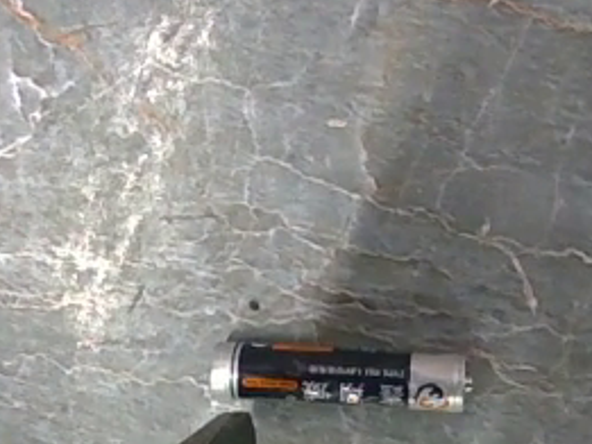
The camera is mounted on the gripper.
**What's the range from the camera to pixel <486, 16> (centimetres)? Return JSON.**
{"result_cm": 14.1}

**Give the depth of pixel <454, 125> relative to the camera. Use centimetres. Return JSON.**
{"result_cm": 14.4}

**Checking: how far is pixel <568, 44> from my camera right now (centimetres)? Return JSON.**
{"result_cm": 13.9}

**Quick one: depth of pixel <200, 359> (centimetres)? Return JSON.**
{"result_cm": 15.8}

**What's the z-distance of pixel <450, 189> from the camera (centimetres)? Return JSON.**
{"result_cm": 14.6}

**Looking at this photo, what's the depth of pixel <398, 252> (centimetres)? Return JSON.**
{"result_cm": 14.9}

